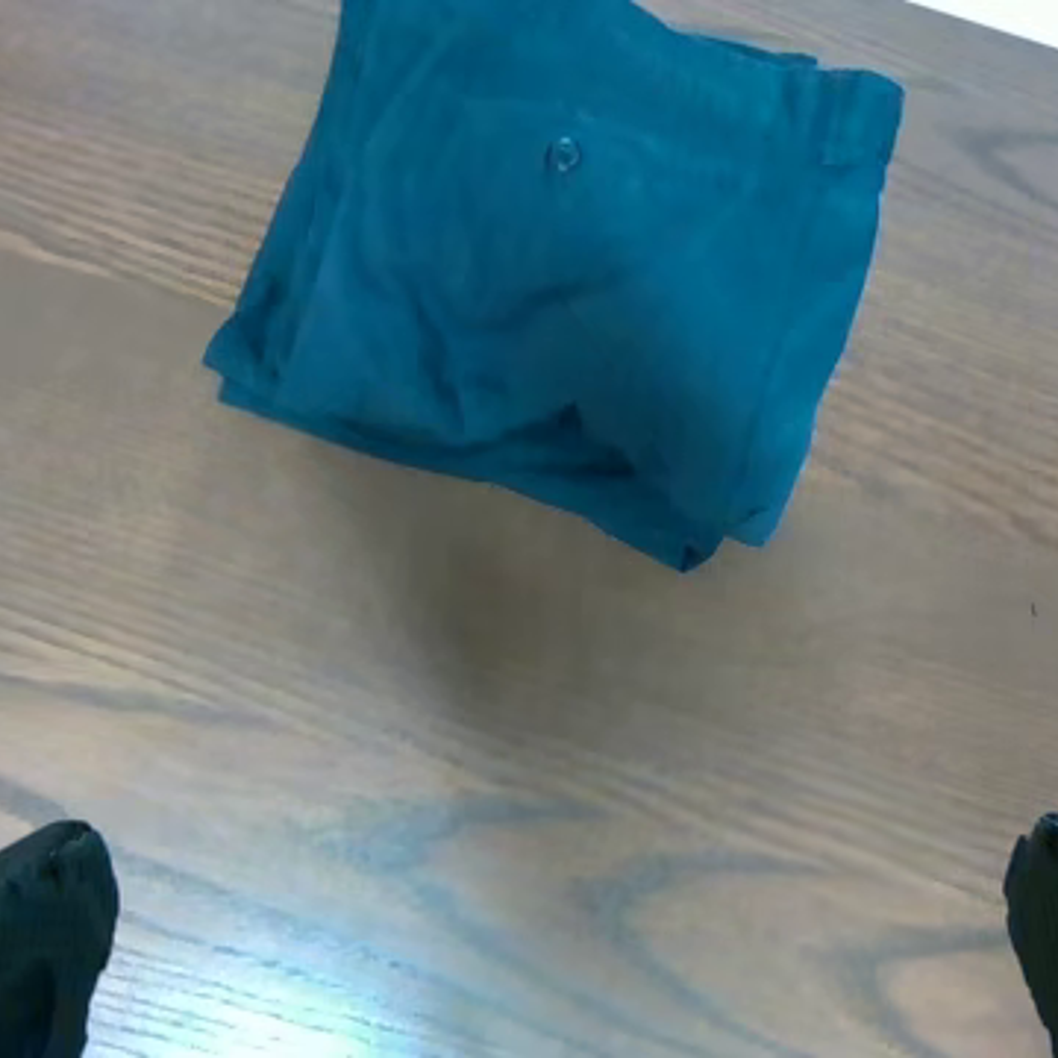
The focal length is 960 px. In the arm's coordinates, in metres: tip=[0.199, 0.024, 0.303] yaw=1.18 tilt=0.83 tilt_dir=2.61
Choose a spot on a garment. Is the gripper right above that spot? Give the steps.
Garment: pixel (548, 304)
Spot straight below the gripper: (440, 886)
Error right in the picture: about 0.029 m
Error up in the picture: about 0.227 m
Picture right, in the arm's axes = (cos(yaw), sin(yaw)) = (cos(1.18), sin(1.18)) = (0.381, 0.925)
Picture up, in the arm's axes = (-sin(yaw), cos(yaw)) = (-0.925, 0.381)
Move = error right * picture right + error up * picture up = 0.029 * (0.381, 0.925) + 0.227 * (-0.925, 0.381) = (-0.199, 0.113) m
Target = tip + move = (0.199, 0.024) + (-0.199, 0.113) = (0.000, 0.137) m
Length of the move = sqrt((-0.199)^2 + 0.113^2) = 0.229 m
Lined up (within 0.02 m)? 0.229 >= 0.02, so no
